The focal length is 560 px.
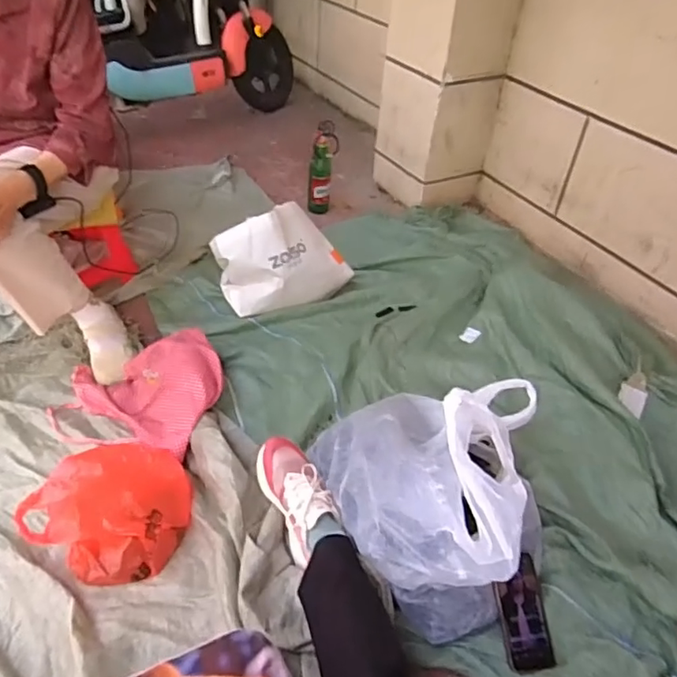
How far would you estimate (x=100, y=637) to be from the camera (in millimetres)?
848

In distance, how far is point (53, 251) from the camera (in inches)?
44.75

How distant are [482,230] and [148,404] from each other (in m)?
1.139

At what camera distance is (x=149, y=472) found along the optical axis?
955mm

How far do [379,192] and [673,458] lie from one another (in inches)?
51.45

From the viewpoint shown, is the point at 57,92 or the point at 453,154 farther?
the point at 453,154

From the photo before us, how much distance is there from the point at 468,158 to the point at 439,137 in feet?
0.581

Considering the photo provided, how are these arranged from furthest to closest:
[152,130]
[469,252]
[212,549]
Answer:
[152,130] > [469,252] > [212,549]

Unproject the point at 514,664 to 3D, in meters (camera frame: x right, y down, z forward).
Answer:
(0.264, 0.490, 0.842)

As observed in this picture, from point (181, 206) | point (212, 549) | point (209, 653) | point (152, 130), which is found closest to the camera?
point (209, 653)

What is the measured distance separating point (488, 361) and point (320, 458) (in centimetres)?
52.7

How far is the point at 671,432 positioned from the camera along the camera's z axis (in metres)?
1.238

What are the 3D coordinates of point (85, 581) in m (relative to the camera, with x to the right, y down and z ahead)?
(-0.411, 0.395, 0.910)

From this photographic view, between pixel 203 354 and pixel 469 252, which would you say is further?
pixel 469 252

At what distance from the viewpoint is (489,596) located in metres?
0.861

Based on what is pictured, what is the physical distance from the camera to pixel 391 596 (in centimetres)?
85.5

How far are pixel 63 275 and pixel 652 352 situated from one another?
1.384 m

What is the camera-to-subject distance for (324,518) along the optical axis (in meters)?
0.893

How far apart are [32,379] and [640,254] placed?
1546mm

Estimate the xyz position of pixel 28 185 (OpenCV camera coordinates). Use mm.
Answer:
(-576, -283, 1039)

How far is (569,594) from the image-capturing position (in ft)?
3.038

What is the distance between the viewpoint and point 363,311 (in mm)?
1471

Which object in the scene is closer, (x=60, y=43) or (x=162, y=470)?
(x=162, y=470)
